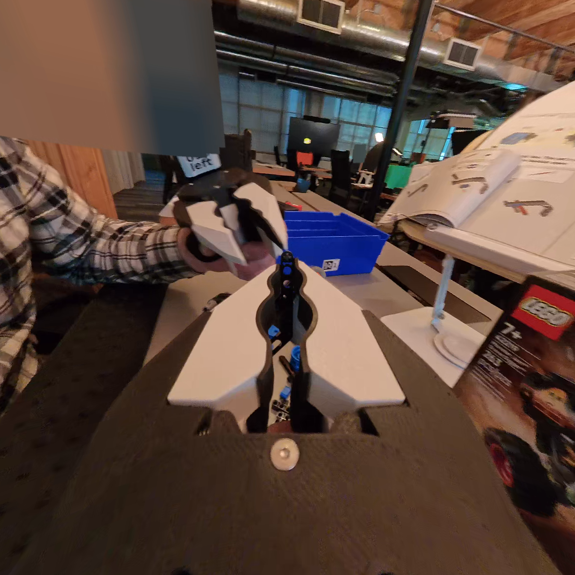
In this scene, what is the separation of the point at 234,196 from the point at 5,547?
282 mm

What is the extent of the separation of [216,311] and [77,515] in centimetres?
6.0

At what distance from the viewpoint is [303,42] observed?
4474 mm

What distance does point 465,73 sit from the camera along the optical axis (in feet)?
14.828

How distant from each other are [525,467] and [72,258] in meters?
0.564

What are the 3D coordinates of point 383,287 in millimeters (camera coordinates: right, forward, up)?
(220, 554, 1)

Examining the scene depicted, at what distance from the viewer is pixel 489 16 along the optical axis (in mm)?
4022

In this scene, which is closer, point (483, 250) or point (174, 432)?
point (174, 432)

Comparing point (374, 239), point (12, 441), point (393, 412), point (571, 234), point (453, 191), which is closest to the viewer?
point (393, 412)

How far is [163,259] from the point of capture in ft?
1.198

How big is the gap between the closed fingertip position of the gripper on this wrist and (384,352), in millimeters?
89

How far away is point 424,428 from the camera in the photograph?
5.8cm

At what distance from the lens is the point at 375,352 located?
77 millimetres

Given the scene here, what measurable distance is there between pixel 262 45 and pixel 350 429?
257.08 inches

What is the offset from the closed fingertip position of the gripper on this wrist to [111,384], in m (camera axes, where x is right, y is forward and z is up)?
(-0.183, 0.098, -0.116)

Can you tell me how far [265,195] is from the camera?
0.209 meters

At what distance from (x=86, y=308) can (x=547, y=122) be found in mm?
708

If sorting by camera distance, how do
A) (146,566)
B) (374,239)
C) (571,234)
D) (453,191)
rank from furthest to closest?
(374,239) > (453,191) > (571,234) > (146,566)

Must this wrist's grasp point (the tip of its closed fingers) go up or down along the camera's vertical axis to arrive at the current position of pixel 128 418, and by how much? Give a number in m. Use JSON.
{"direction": "down", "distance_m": 0.047}

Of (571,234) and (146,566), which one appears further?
(571,234)

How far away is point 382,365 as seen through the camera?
0.073 m

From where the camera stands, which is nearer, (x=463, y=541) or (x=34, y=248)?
(x=463, y=541)

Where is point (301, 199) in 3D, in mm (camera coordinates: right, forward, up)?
(72, 1266, 463)

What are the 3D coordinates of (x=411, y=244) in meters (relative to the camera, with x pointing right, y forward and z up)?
(1.363, 2.641, 0.467)

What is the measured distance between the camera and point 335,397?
6.7 cm

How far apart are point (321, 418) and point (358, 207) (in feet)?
9.534

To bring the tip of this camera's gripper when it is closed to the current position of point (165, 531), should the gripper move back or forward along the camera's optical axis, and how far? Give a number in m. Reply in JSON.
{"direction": "back", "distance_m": 0.113}
